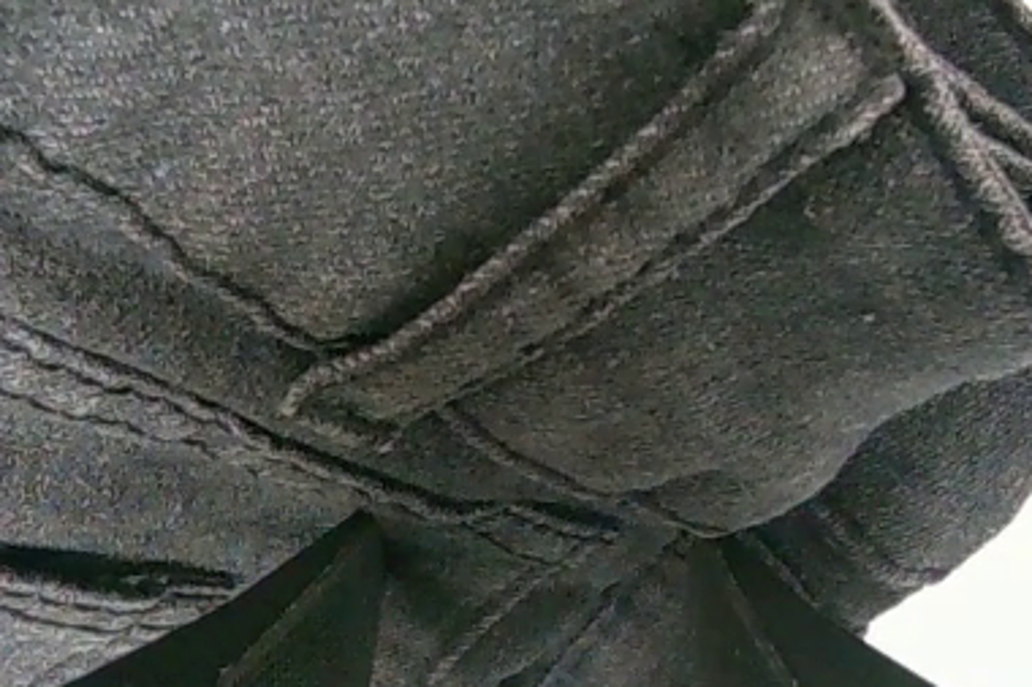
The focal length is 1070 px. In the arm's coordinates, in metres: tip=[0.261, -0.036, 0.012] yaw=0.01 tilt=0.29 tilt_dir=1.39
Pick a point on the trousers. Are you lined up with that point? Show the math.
Trousers: at (536, 161)
Going straight down, the gripper lands at: (531, 541)
Offset right in the picture ≈ 0.001 m
Offset up in the picture ≈ 0.066 m
Picture right, in the arm's axes = (cos(yaw), sin(yaw)) = (cos(0.01), sin(0.01)) = (1.000, 0.010)
Picture up, in the arm's axes = (-sin(yaw), cos(yaw)) = (-0.010, 1.000)
Move = offset right · picture right + offset up · picture up = 0.001 · (1.000, 0.010) + 0.066 · (-0.010, 1.000) = (0.000, 0.066) m
Target = tip + move = (0.261, -0.036) + (0.000, 0.066) = (0.261, 0.030) m
Length of the move = √(0.000² + 0.066²) = 0.066 m
Lined up (within 0.02 m)? 0.066 ≥ 0.02, so no
